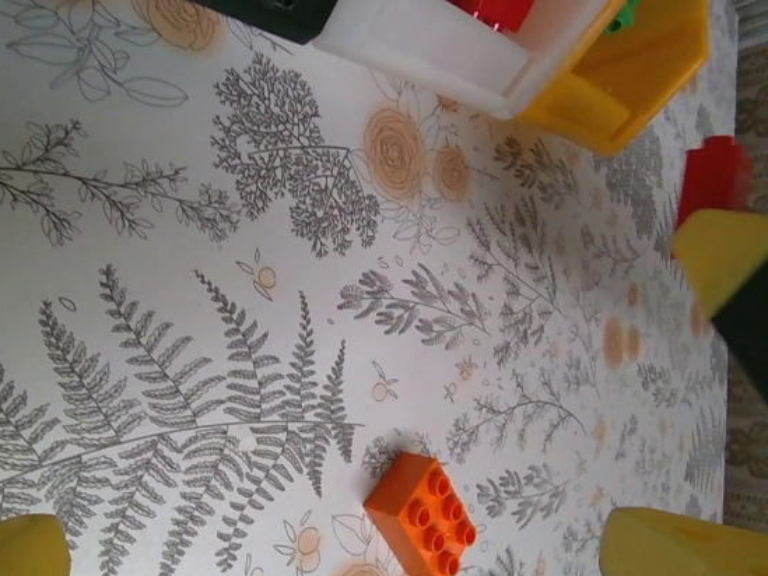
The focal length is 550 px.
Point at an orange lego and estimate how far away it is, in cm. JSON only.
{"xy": [414, 509], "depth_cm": 21.5}
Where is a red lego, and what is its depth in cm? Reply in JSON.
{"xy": [719, 171], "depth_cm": 18.3}
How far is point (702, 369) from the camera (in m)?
0.564
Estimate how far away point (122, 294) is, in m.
0.159
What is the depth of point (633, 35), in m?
0.308
